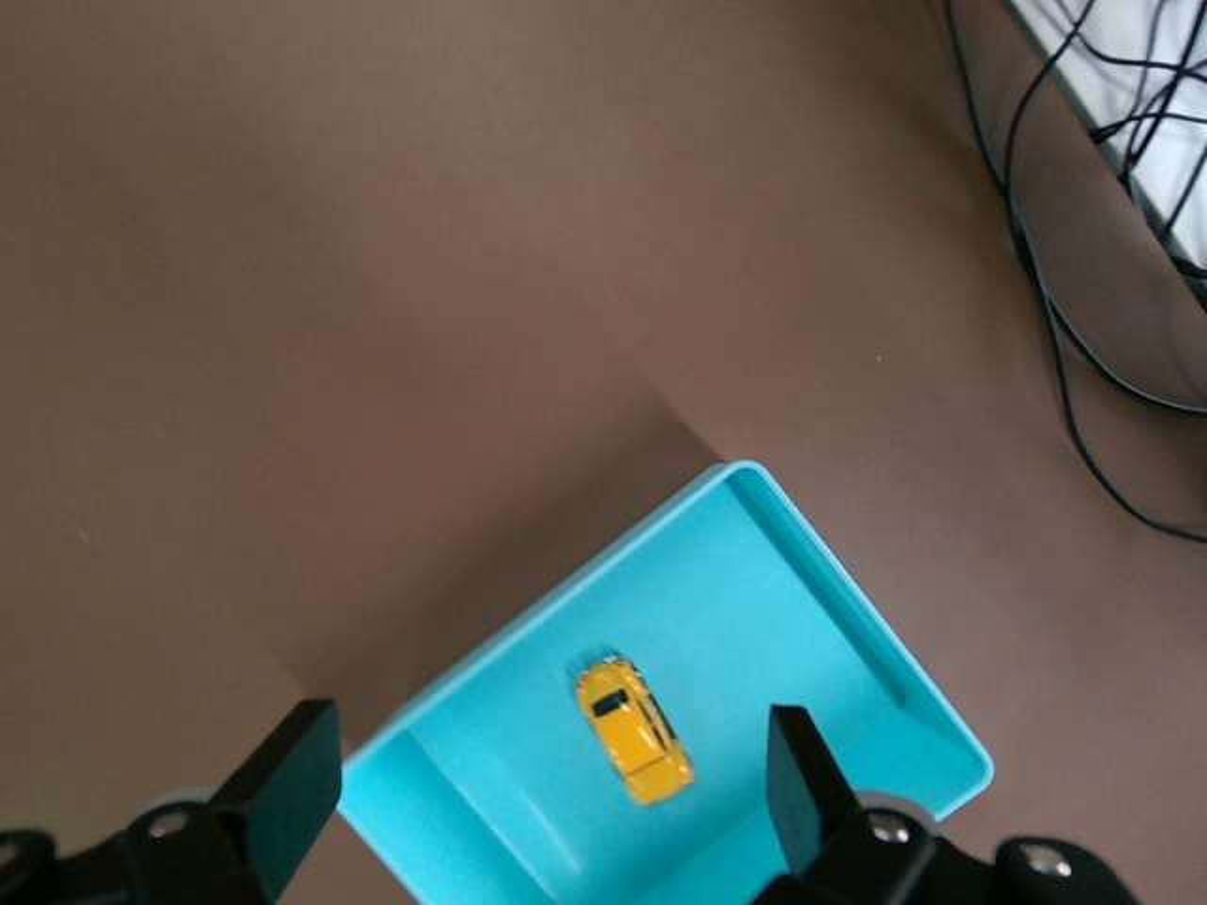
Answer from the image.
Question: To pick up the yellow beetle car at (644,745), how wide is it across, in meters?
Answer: 0.044 meters

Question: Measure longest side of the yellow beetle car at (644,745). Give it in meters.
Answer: 0.102 meters

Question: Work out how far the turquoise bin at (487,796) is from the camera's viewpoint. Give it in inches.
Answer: 20.9 inches

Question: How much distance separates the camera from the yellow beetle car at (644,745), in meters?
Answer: 0.488 meters

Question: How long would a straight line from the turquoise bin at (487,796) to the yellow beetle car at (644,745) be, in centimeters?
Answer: 13.2 centimeters

